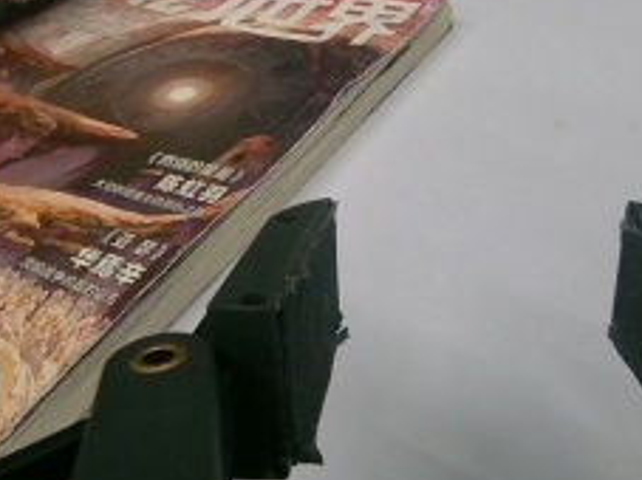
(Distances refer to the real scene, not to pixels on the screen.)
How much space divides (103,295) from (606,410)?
12.7cm

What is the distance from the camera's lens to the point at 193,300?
0.577ft

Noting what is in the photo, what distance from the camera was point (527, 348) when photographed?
0.150 meters

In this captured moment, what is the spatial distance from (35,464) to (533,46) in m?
0.240

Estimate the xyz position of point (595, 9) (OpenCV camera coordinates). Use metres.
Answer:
(0.127, -0.108, 0.267)

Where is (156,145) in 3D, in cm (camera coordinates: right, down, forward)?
(-5.3, -3.1, 21.5)

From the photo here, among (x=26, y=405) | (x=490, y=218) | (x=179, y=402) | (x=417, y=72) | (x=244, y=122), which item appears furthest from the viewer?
(x=417, y=72)

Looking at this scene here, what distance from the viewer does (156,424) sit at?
0.063 metres

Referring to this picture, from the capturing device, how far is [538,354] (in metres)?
0.148

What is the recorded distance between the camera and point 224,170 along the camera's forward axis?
0.195m

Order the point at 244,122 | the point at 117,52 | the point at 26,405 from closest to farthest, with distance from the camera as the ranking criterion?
the point at 26,405 < the point at 244,122 < the point at 117,52

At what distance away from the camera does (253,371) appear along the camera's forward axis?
75mm

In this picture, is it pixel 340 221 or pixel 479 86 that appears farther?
pixel 479 86

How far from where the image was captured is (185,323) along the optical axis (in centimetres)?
17.1

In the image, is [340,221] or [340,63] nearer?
[340,221]

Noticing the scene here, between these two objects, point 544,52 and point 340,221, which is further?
point 544,52

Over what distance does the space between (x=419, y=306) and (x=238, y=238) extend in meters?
0.057

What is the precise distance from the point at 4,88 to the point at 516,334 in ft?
0.703

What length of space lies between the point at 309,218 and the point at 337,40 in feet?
0.541

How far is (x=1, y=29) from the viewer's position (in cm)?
29.3

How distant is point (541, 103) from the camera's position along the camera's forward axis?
8.70 inches

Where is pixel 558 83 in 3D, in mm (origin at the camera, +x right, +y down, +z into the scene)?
(93, -62, 228)

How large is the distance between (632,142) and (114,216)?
16.9 centimetres
